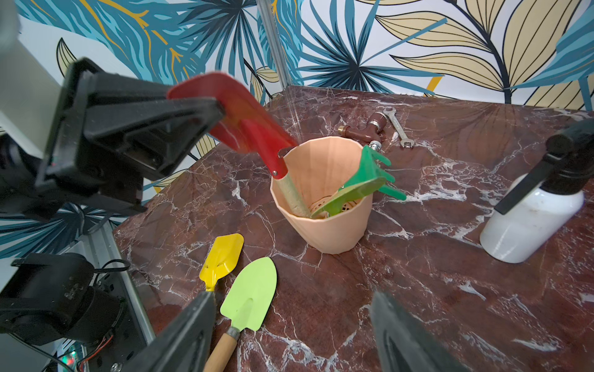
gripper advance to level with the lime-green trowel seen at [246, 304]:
139 mm
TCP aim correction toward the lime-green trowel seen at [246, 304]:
left: 70 mm, then down: 201 mm
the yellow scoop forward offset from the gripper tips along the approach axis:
205 mm
